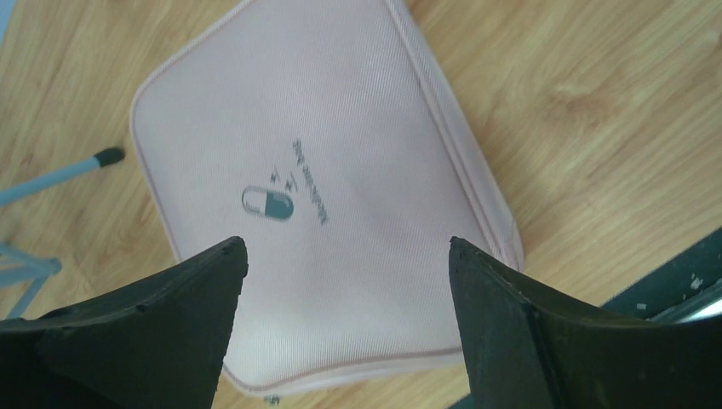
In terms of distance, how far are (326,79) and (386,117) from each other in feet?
0.137

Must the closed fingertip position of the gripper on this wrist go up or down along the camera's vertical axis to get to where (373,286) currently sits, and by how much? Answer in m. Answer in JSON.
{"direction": "down", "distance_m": 0.031}

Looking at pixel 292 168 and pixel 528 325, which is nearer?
pixel 528 325

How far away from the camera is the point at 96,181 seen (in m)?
0.457

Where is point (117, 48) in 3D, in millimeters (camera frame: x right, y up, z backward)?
(-277, 177, -417)

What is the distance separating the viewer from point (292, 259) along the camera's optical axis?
229mm

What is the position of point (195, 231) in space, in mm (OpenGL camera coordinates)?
(-116, -21, -261)

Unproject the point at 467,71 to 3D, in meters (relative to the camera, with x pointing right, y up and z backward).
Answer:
(0.083, 0.099, -0.273)

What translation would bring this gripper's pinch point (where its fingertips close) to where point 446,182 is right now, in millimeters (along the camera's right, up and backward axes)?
(54, 29, -46)

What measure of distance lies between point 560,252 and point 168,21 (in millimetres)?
432

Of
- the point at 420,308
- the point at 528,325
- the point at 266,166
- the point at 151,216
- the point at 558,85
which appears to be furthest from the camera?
the point at 151,216

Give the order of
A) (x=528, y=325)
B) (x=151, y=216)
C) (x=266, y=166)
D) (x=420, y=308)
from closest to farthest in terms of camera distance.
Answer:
(x=528, y=325), (x=420, y=308), (x=266, y=166), (x=151, y=216)

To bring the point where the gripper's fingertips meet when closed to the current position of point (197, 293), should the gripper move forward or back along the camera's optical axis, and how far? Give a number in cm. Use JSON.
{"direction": "back", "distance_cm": 4.2}

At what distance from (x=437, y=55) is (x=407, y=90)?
0.342ft

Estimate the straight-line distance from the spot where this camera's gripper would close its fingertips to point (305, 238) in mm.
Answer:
78

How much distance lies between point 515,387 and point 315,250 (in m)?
0.152

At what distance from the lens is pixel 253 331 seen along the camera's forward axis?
25.2 cm

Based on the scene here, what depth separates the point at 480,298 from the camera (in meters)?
0.106

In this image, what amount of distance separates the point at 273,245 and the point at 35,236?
506mm

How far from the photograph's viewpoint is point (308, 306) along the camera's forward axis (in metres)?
0.230

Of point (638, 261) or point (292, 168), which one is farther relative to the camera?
point (638, 261)

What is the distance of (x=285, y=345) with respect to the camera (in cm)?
24.3

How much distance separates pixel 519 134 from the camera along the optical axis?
0.867ft

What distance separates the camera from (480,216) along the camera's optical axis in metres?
0.194

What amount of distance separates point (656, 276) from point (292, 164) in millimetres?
254

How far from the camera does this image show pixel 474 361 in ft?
0.371

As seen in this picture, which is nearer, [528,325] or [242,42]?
[528,325]
